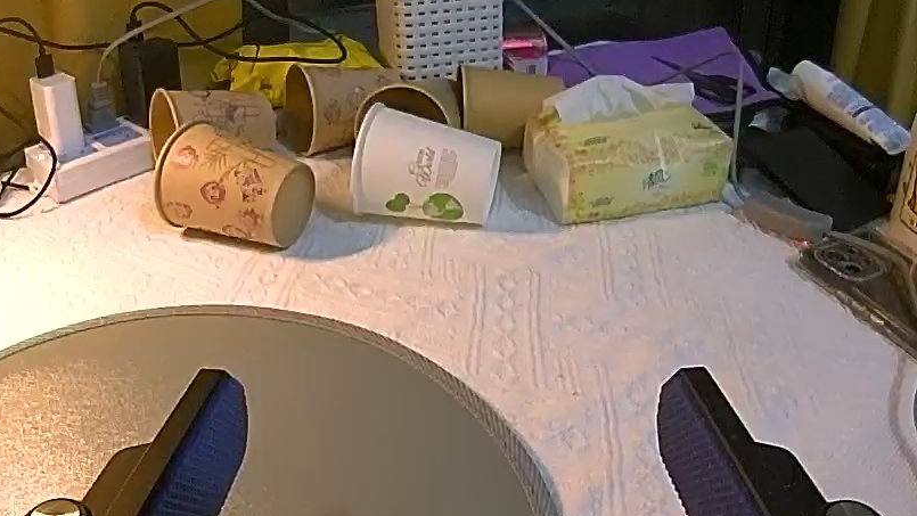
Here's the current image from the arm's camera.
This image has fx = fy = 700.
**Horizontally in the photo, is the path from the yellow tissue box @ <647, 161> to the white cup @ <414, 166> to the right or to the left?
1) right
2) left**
2

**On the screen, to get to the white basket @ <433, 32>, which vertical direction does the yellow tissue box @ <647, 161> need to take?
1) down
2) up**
2

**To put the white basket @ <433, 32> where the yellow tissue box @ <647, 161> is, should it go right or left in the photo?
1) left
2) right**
2

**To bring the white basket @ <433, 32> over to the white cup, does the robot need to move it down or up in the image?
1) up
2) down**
2

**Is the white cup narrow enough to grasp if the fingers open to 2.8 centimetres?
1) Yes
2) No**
2

